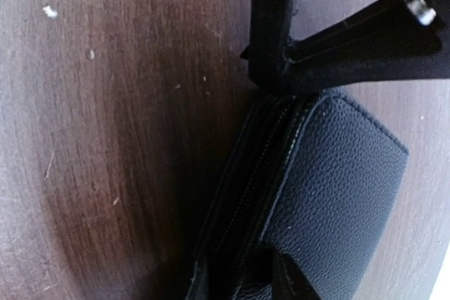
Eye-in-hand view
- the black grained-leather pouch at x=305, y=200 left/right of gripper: right
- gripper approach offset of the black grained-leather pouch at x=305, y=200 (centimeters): 1.2
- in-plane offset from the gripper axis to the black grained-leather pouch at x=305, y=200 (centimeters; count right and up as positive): [2.3, 2.2]
